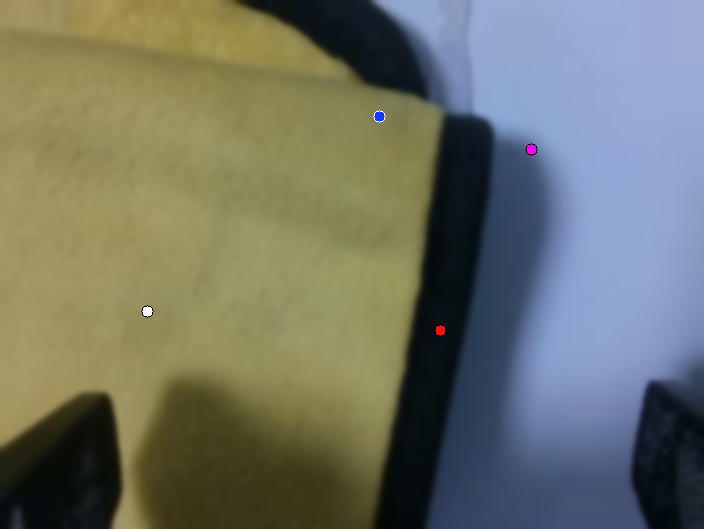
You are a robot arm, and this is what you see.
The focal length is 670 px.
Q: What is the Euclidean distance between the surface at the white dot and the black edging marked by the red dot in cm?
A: Just about 5.8 cm.
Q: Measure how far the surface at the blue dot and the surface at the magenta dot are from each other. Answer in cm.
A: Approximately 4.5 cm.
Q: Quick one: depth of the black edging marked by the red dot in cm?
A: Estimated at 12.4 cm.
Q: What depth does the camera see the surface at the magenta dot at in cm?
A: It's 14.7 cm away.
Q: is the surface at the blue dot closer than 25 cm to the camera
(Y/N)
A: Y
